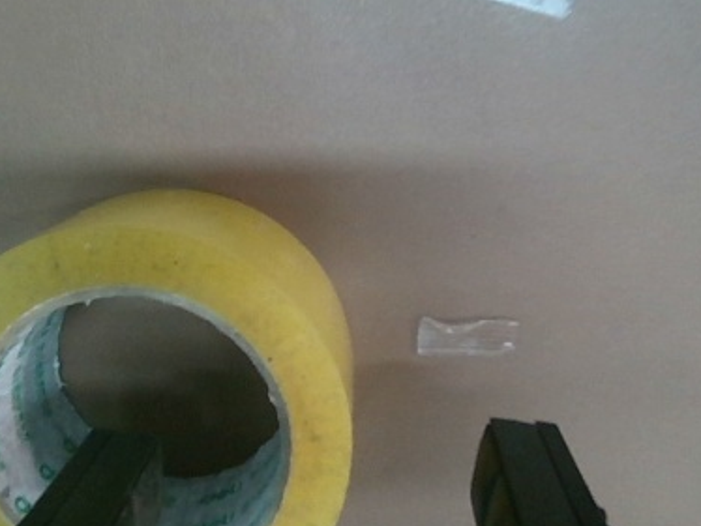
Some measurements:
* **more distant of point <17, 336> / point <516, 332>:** Point <516, 332>
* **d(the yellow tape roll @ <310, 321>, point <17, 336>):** 7 cm
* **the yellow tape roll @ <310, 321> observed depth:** 18 cm
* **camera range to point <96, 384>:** 23 cm
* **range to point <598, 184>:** 21 cm
